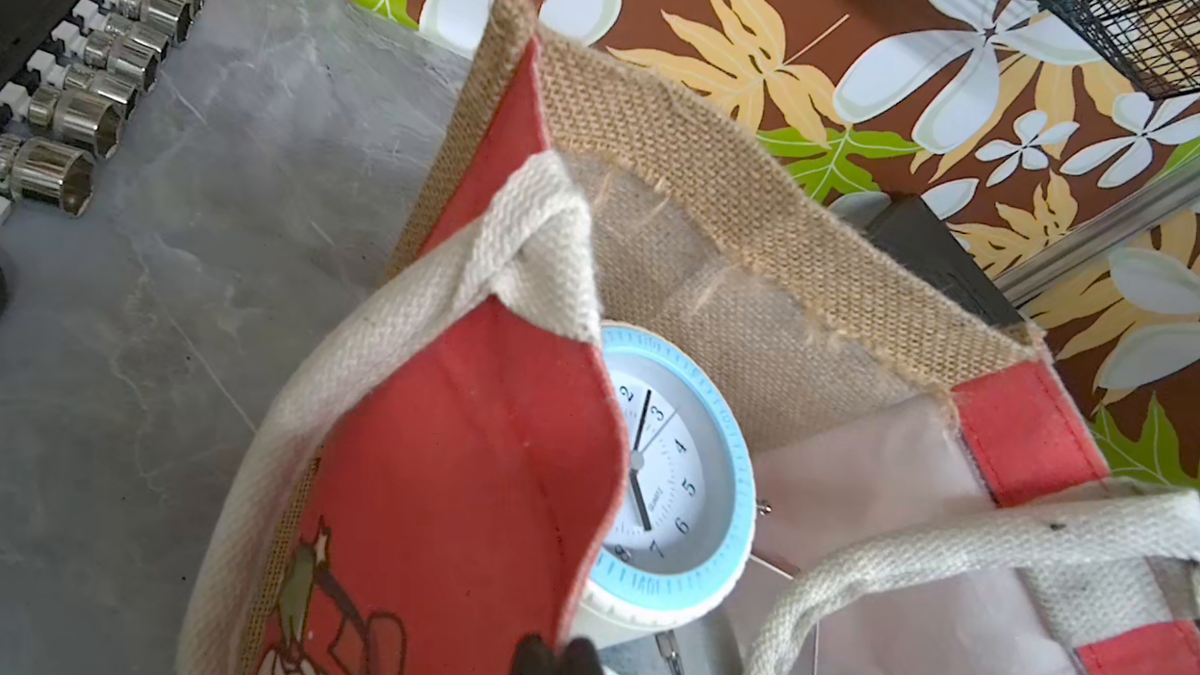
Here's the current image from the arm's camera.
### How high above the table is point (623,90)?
About 224 mm

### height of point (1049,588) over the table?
About 209 mm

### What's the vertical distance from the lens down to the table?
About 310 mm

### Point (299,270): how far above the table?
About 0 mm

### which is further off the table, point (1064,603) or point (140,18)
Point (1064,603)

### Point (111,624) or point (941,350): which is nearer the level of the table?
Point (111,624)

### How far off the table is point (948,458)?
About 206 mm

